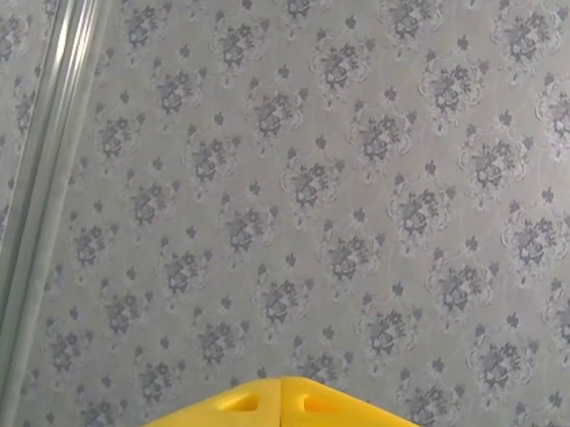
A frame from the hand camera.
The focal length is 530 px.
What's the camera depth reading for the spot at <557, 21>, in millimeters? Leave out the unit.
=> 523
What's the camera depth reading for the spot at <231, 174>, in millimeters? Leave out the unit.
=> 584
What's the camera depth reading for the spot at <193, 75>, in millimeters? Leave out the unit.
=> 589
What's the camera depth reading for the spot at <341, 57>, in millimeters? Leave out the unit.
=> 561
What's the camera depth reading for the spot at <173, 351>, in millimeters? Leave out the unit.
=> 598
What's the camera depth reading for the spot at <551, 8>, in millimeters? Leave out the unit.
=> 524
Tell me the distance from the camera to the spot at <16, 332>. (in millimeters) Leave out the unit.
=> 612
